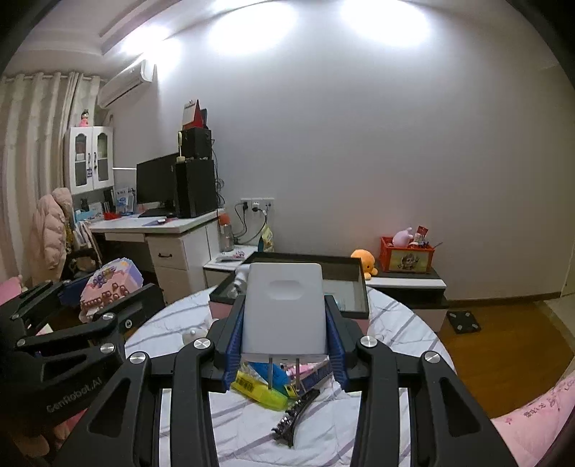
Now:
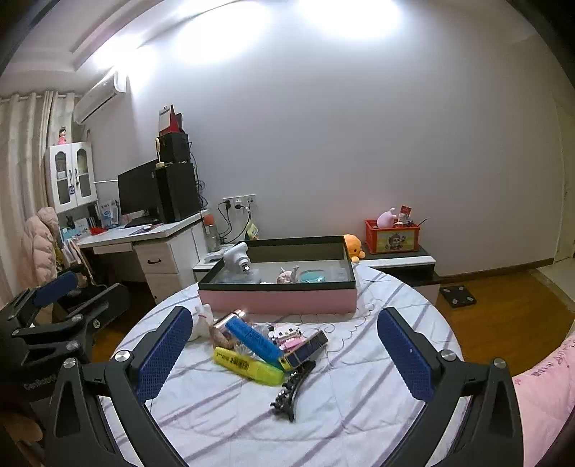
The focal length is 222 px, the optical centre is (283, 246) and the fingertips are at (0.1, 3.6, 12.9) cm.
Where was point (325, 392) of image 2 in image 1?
[326, 422]
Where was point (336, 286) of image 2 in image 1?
[350, 315]
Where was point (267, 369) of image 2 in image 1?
[272, 394]
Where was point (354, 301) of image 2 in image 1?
[365, 330]
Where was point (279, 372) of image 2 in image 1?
[284, 398]
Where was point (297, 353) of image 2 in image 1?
[304, 381]
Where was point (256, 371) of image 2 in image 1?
[260, 394]
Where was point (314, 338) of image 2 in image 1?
[321, 367]
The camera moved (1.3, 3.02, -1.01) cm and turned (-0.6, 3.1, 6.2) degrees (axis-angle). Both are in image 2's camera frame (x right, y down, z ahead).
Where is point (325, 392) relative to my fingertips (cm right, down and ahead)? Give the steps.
Match in image 1: (326, 422)
Lens distortion: too large to triangulate
Estimated depth ~ 20.7 cm
Right of the camera ~ 4.8 cm
Down from the camera ~ 16.5 cm
Offset = (right, down, depth) - fingertips = (4.8, 16.5, 20.7) - (0.1, 3.6, 12.9) = (4.7, 12.9, 7.8) cm
Between the fingers? no
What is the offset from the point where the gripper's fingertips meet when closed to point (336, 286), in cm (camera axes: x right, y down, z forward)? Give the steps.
Match in image 1: (350, 315)
Lens distortion: too large to triangulate
Estimated depth ~ 33.3 cm
Right of the camera ~ 8.3 cm
Down from the camera ~ 6.2 cm
Offset = (right, down, depth) - fingertips = (8.3, 6.2, 33.3) - (0.1, 3.6, 12.9) = (8.2, 2.6, 20.4) cm
Between the fingers? no
